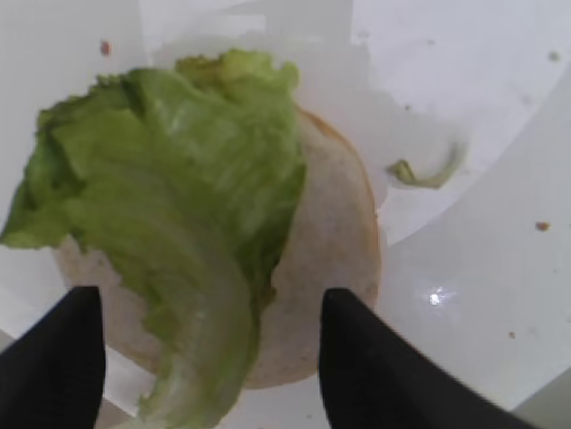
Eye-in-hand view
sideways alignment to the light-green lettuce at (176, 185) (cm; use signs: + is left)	0.7
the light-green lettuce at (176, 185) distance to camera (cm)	11.1
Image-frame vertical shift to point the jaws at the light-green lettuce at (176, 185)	up
